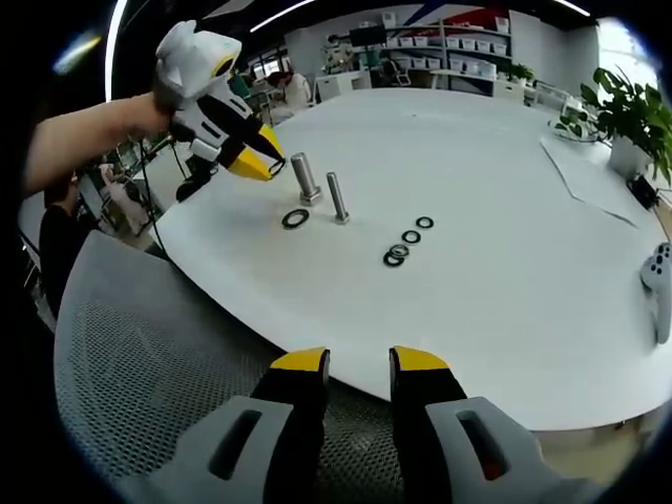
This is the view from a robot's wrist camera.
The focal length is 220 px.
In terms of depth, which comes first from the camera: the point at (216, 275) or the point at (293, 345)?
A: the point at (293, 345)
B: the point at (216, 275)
A
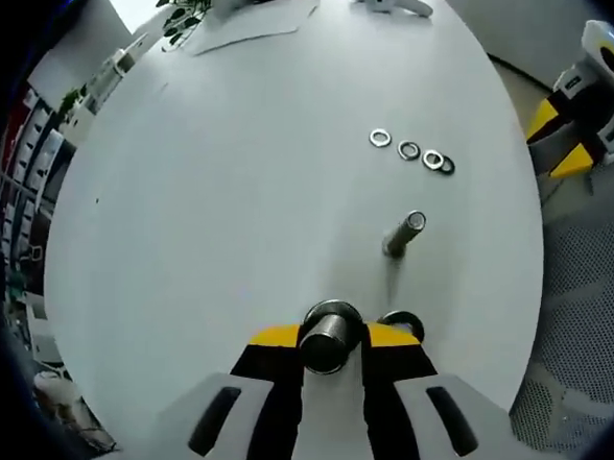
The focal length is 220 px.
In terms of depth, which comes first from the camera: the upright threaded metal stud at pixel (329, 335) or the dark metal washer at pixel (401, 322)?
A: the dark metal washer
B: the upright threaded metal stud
B
